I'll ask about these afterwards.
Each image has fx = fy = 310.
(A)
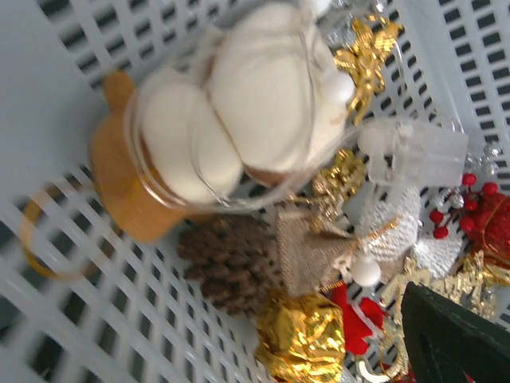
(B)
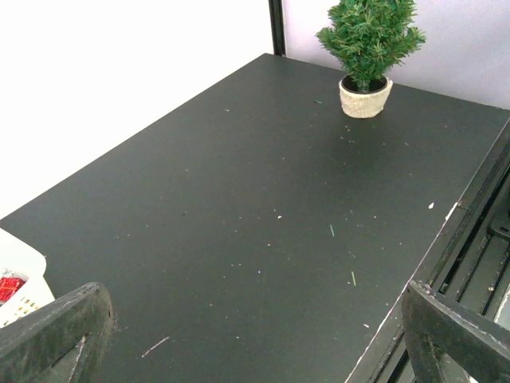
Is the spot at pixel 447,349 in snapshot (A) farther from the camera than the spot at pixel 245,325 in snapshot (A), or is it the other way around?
spot at pixel 245,325 in snapshot (A)

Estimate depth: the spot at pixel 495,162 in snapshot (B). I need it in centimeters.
56.0

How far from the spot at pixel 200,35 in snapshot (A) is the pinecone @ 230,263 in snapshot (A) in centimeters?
11.0

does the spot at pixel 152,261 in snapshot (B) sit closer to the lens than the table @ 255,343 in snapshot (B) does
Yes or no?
no

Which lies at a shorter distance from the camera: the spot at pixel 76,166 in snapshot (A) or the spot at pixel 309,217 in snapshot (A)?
spot at pixel 76,166 in snapshot (A)

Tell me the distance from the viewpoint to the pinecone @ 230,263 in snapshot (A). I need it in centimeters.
16.0

